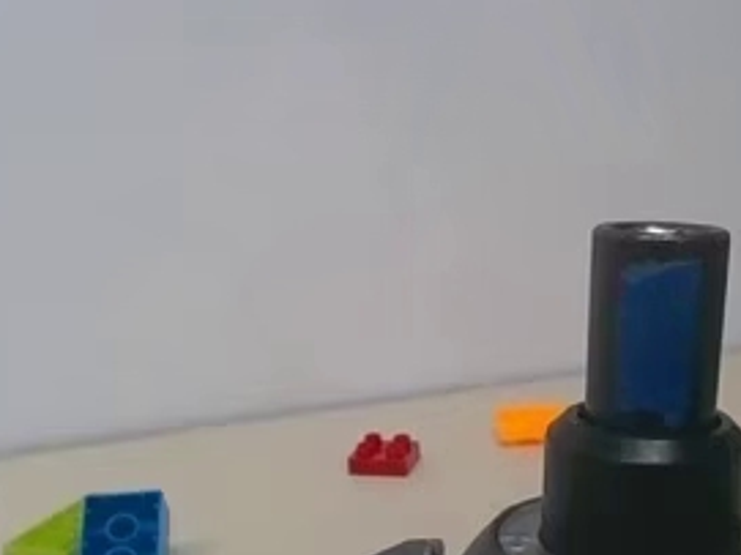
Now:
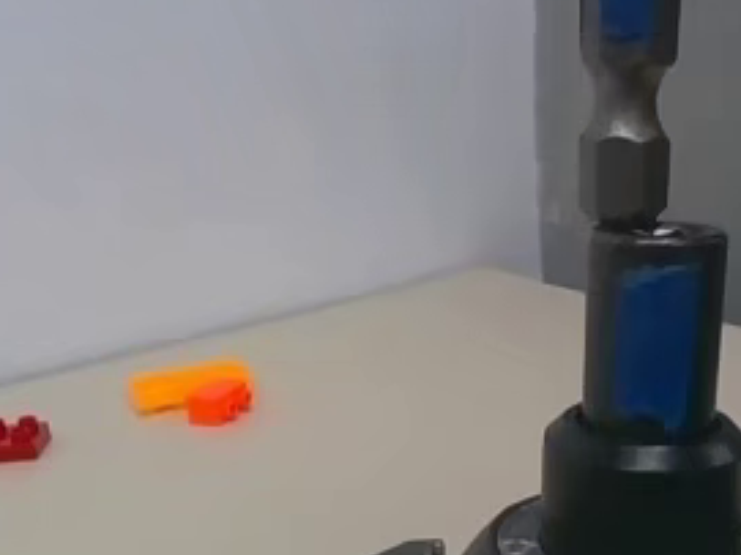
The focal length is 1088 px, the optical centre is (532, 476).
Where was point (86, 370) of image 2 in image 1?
[454, 396]
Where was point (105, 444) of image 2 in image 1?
[469, 470]
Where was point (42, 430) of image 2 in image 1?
[413, 449]
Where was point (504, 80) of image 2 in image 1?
out of view
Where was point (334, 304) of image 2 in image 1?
hidden
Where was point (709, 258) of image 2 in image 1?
on the gripper
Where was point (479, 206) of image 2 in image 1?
out of view
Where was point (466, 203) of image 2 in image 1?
out of view
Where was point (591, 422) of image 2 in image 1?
on the gripper
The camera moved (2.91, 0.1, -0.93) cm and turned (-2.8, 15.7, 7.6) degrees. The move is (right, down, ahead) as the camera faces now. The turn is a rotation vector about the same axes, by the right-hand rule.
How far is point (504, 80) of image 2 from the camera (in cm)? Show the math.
Same point in image 1: out of view, so can't triangulate
Depth ≈ 84.2 cm
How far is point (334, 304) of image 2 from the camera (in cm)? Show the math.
Same point in image 1: hidden, so can't triangulate
Depth ≈ 79.6 cm
